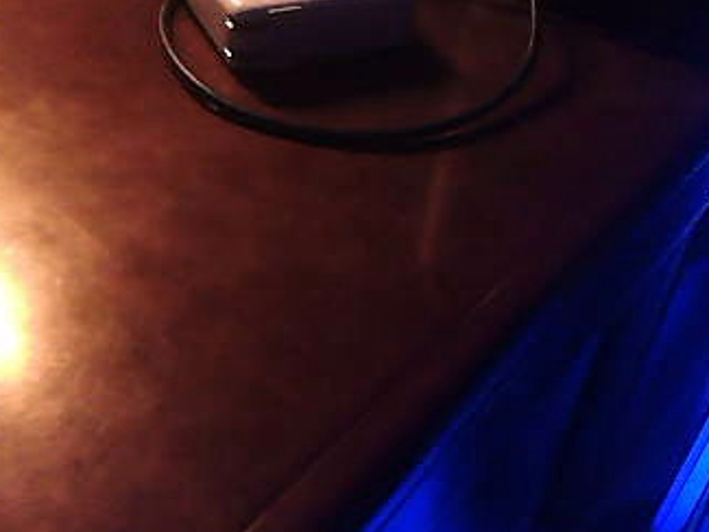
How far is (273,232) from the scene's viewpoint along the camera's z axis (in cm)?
30.6

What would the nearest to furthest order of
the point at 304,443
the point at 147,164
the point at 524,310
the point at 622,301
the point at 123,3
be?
1. the point at 304,443
2. the point at 524,310
3. the point at 147,164
4. the point at 622,301
5. the point at 123,3

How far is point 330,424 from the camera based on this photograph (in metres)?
0.25

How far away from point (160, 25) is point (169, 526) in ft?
0.77

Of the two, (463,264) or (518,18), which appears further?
(518,18)

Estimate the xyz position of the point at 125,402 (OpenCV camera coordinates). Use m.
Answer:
(-0.057, 0.034, 0.247)

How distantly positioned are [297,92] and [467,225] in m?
0.09

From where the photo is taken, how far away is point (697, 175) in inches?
14.85

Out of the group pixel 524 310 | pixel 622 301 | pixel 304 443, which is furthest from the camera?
pixel 622 301

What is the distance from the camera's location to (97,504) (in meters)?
0.22

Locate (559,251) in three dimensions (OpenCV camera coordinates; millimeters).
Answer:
(64, -5, 317)

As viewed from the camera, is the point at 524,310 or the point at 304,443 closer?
the point at 304,443

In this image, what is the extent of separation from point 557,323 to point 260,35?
0.15 m

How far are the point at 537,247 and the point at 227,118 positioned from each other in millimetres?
119

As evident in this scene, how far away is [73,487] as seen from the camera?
8.90 inches

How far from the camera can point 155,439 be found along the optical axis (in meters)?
0.24

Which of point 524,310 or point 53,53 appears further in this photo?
point 53,53

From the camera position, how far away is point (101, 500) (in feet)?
0.73

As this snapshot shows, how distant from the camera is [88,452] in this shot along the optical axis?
23.4cm

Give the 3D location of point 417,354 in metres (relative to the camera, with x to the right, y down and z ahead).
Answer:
(0.017, 0.024, 0.273)

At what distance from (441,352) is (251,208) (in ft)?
0.27

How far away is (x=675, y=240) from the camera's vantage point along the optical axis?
15.03 inches

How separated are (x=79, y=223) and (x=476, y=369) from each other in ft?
0.41
